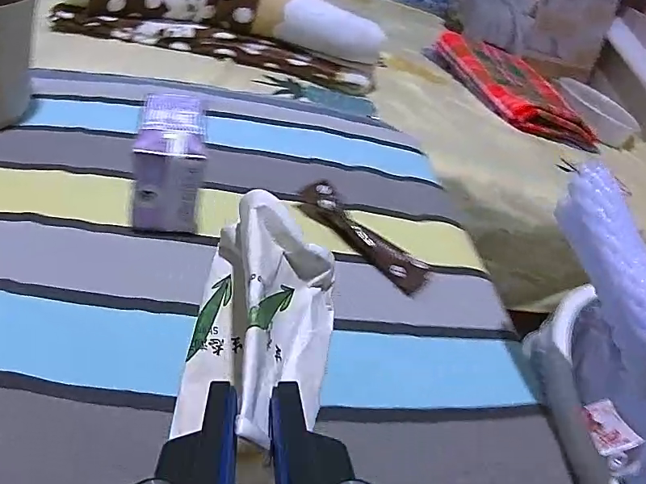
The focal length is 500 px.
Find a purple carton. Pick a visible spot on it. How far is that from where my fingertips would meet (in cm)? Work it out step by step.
Where the fingertips would meet: at (257, 396), depth ≈ 13.1 cm
Purple carton: at (171, 129), depth ≈ 24.6 cm
Ahead = object depth - fingertip depth = 24.6 - 13.1 = 11.5 cm
Right of the fingertips ≈ -4.4 cm
Down from the fingertips ≈ -10.5 cm
Distance = √(ahead² + right² + down²) = √(11.5² + (-4.4)² + (-10.5)²) = 16.2 cm
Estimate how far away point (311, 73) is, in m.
0.679
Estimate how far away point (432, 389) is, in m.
0.224
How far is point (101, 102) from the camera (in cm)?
36.3
